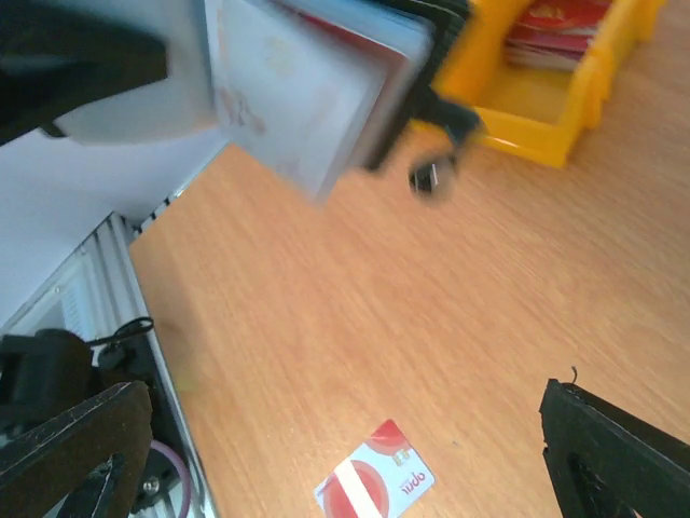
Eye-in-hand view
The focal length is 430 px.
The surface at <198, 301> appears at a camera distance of 0.47 m.
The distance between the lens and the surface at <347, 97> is 0.12 m.
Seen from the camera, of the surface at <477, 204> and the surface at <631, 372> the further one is the surface at <477, 204>.
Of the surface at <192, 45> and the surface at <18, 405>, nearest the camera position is the surface at <192, 45>.
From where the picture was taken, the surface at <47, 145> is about 0.53 m away.
